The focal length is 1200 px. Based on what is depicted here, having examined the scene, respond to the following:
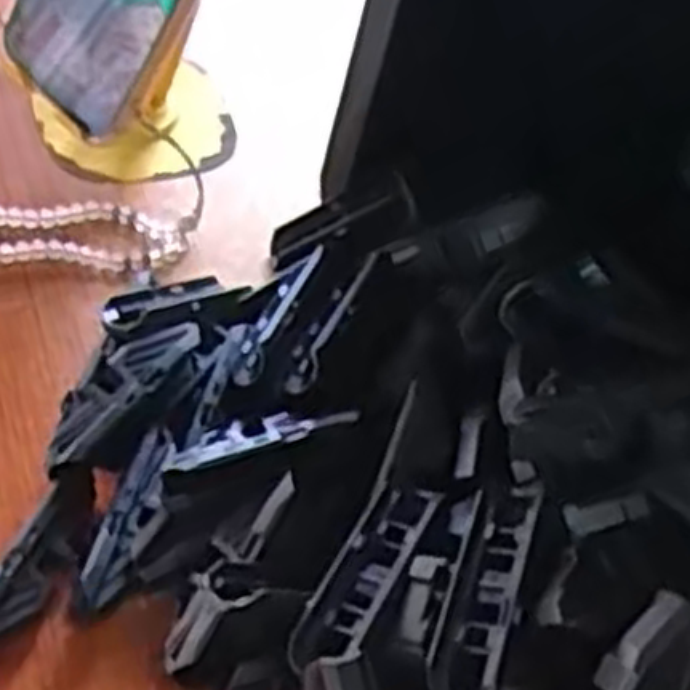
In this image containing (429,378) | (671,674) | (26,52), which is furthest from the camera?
(26,52)

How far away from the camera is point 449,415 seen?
1.414 feet

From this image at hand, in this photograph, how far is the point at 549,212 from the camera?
0.462 metres

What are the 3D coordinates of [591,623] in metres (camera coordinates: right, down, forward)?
(0.068, 0.078, 0.353)

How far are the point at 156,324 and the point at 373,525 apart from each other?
0.370 feet

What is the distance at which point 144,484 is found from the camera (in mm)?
411

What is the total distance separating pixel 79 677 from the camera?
1.251 feet

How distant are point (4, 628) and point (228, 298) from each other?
15.6 centimetres

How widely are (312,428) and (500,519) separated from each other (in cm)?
6.9

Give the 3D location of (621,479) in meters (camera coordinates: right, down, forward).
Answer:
(0.084, 0.041, 0.387)

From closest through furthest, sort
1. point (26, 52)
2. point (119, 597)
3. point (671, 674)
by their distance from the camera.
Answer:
1. point (671, 674)
2. point (119, 597)
3. point (26, 52)

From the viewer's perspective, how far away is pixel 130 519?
0.401 m

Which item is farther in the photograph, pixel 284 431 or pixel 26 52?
pixel 26 52

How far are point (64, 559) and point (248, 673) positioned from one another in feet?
0.235

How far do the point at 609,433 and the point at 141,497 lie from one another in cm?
15.4

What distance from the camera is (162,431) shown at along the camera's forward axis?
423mm

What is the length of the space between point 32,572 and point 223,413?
88 mm

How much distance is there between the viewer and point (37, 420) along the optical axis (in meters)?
0.441

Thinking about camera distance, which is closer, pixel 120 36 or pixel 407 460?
pixel 407 460

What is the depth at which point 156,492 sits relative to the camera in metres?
0.411

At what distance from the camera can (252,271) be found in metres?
0.511

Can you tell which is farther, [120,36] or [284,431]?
[120,36]

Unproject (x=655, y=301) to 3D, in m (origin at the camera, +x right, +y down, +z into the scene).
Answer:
(0.111, -0.016, 0.447)
